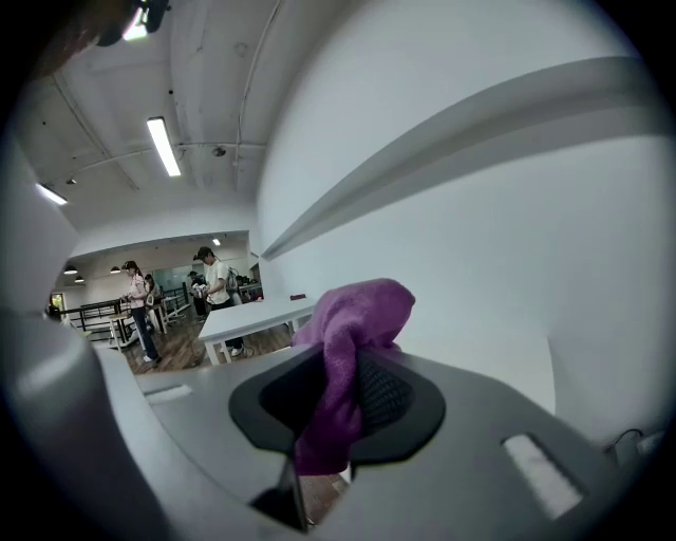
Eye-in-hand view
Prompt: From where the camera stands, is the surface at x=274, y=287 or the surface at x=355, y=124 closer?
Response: the surface at x=355, y=124

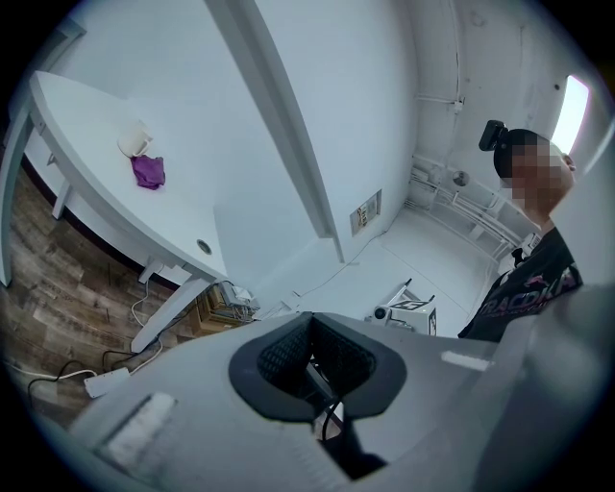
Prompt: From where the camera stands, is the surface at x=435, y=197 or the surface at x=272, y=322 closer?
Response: the surface at x=272, y=322

